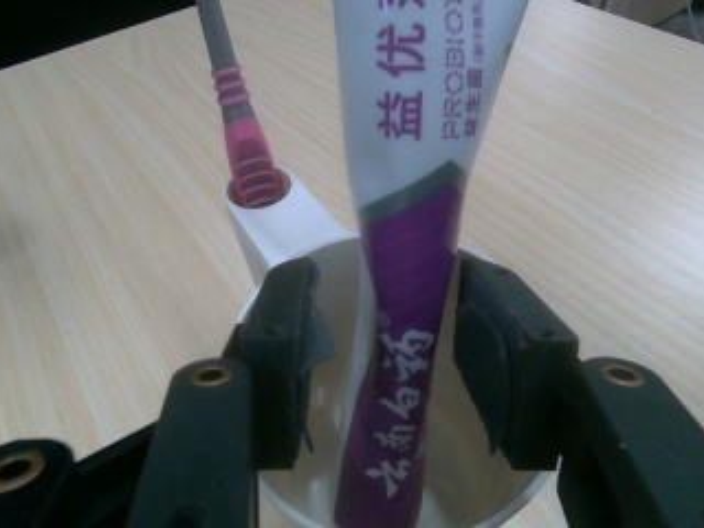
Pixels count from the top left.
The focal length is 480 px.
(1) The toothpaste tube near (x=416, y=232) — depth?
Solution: about 3.6 in
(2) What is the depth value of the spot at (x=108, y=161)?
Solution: about 12.5 in
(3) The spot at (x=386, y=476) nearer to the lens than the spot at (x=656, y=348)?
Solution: yep
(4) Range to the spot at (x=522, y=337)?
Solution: about 2.9 in
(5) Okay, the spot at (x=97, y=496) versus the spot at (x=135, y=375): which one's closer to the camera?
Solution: the spot at (x=97, y=496)
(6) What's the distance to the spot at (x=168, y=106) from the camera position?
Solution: about 14.0 in
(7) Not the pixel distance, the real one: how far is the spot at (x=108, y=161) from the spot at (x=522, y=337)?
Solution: about 12.6 in
